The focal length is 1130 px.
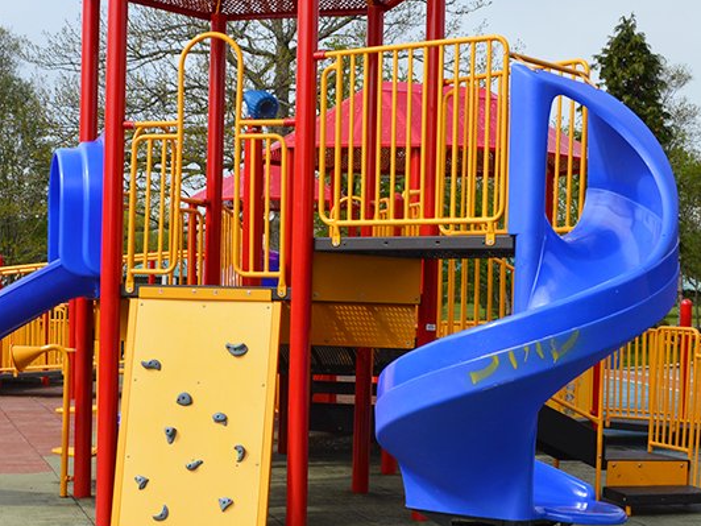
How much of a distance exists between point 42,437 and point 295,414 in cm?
596

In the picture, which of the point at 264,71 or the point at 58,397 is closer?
the point at 58,397

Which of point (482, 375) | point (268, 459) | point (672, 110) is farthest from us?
point (672, 110)

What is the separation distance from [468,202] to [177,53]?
17310 mm

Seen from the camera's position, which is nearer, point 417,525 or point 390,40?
point 417,525

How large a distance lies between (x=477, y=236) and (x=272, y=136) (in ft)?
5.28

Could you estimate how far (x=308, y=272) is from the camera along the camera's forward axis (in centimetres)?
724

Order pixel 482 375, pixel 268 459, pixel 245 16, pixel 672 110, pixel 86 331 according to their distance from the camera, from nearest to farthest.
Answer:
pixel 482 375
pixel 268 459
pixel 86 331
pixel 245 16
pixel 672 110

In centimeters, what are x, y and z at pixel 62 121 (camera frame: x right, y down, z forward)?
(-691, -339, 2670)

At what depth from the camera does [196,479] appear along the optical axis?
7091mm

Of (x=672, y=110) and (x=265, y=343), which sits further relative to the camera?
(x=672, y=110)

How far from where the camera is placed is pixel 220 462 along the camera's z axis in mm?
7100

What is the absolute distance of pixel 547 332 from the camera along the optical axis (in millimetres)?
5876

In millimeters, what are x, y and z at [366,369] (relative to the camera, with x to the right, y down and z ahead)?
(124, 853, 9072)

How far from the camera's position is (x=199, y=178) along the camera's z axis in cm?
2474

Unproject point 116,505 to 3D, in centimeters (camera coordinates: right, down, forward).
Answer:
(-151, 157, 721)

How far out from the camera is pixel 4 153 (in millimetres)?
33293

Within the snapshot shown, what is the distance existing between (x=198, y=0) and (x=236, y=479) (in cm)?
486

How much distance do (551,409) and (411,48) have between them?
3.56 metres

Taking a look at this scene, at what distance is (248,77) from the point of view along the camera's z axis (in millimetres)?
23583

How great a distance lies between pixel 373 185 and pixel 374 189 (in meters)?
0.03

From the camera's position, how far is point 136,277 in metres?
8.84

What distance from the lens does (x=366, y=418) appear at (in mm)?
8982
